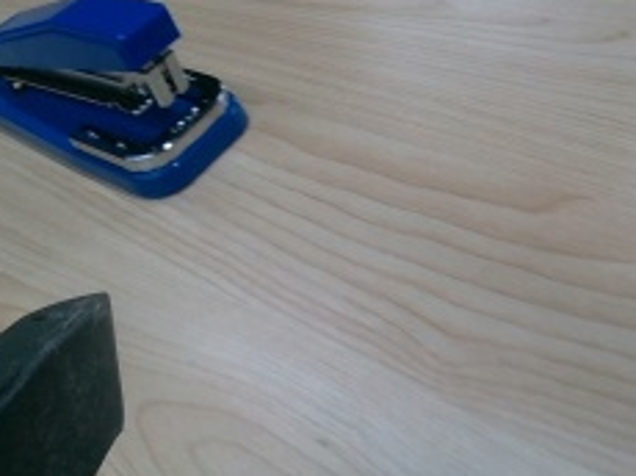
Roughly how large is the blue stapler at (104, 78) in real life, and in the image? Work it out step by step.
Real size ≈ 10.4 cm
Endpoints: (4, 25), (228, 145)
Size in pixels = sqrt((228 - 4)^2 + (145 - 25)^2) = 254 px
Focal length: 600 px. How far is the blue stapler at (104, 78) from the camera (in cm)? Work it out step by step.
Depth = focal length * real size / size in pixels = 600 * 10.4 / 254 = 24.6 cm
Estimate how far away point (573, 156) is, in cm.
20.6
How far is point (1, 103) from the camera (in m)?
0.266
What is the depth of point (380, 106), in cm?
24.0
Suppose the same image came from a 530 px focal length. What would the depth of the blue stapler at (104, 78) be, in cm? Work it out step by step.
Depth = focal length * real size / size in pixels = 530 * 10.4 / 254 = 21.7 cm
